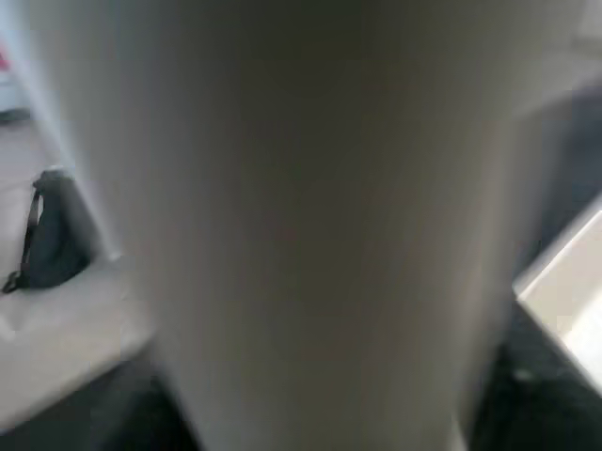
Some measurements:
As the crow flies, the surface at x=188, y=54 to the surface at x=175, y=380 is 49 mm.
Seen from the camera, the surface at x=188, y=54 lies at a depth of 37 mm.
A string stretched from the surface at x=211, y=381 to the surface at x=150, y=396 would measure 12 mm.
